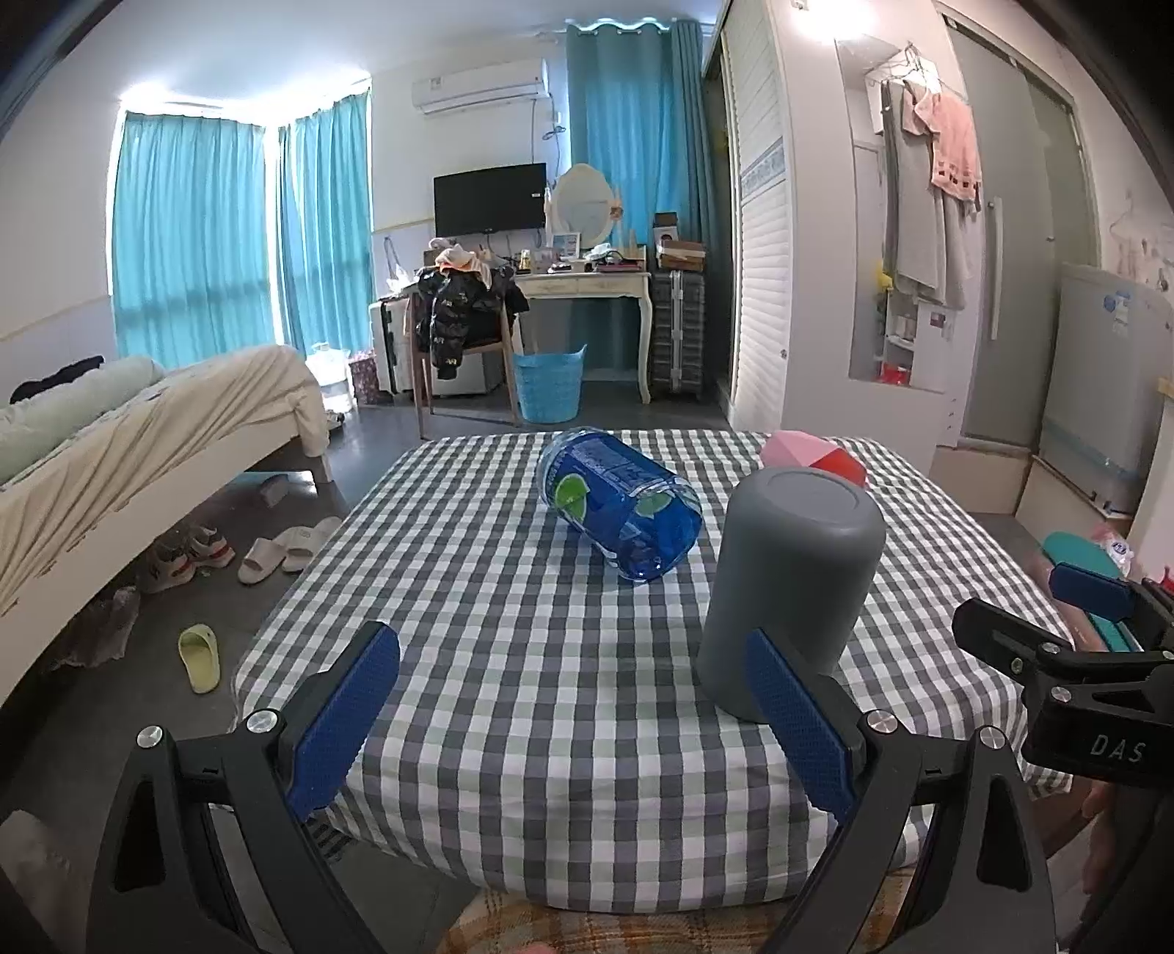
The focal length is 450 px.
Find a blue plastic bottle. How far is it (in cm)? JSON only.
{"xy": [624, 507], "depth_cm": 24.8}
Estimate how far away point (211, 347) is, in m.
2.28
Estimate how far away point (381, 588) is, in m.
0.27
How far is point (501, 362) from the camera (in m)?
2.63
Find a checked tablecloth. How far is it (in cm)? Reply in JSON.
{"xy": [514, 624], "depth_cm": 24.5}
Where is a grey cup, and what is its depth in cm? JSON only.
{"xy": [789, 588], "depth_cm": 14.6}
